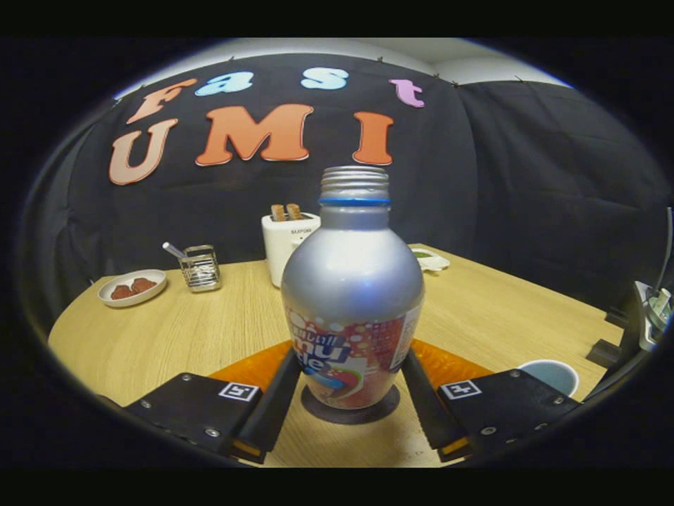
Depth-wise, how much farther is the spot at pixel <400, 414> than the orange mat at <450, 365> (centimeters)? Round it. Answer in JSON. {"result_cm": 5}
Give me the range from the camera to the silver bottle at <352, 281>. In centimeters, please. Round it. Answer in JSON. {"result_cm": 8}
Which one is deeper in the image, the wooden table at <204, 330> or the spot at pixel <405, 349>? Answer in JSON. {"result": "wooden table at <204, 330>"}
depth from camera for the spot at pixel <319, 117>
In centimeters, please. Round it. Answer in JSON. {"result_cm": 54}
